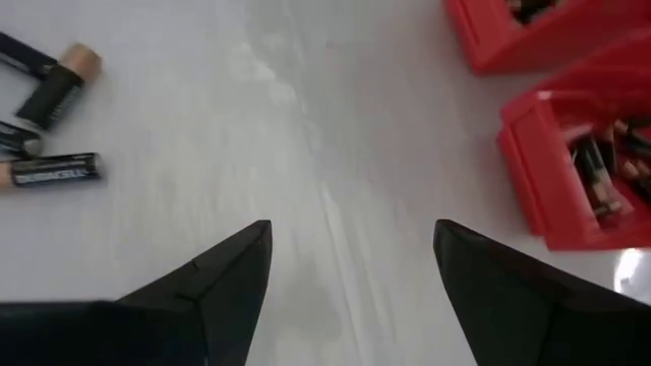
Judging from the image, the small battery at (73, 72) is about 0.05 m long.
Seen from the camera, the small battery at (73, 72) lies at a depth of 0.17 m.
